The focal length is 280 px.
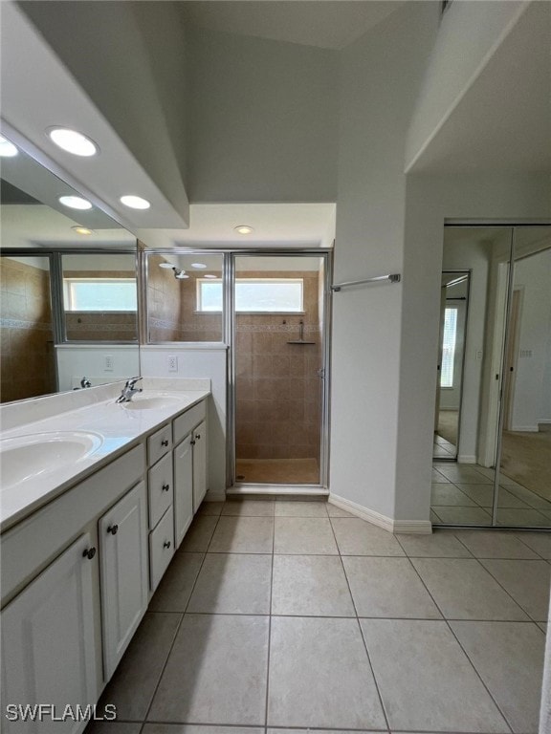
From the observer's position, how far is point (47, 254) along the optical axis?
4.43 ft

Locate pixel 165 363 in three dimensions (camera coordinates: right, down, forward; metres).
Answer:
(-0.89, -0.03, 2.30)

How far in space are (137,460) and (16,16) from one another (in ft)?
4.45

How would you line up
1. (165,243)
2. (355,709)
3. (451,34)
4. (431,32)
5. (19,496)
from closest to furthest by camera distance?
(19,496)
(355,709)
(451,34)
(431,32)
(165,243)

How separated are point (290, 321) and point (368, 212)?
120cm

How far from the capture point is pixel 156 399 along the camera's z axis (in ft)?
6.78

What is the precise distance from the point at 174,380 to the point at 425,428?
6.21 feet

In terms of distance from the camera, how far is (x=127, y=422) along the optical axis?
135 centimetres

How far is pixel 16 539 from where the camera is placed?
0.63 meters

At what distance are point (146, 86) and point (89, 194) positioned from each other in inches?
24.3

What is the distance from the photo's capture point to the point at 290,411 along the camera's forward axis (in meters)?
3.04

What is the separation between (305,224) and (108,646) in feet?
8.84

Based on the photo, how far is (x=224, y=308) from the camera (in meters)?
2.40

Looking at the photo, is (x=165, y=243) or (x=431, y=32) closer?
(x=431, y=32)

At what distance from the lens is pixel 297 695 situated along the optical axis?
104 centimetres

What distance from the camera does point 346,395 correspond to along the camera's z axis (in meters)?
2.14

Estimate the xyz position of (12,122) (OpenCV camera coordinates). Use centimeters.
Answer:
(-99, -92, 107)

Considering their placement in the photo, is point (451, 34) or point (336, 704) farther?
point (451, 34)

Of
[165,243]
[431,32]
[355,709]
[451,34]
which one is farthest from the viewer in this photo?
[165,243]

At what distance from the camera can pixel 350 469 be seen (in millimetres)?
2156

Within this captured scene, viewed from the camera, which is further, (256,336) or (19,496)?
(256,336)

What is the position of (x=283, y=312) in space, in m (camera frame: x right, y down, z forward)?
(0.08, -0.55, 2.84)

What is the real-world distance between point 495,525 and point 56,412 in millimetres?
2889
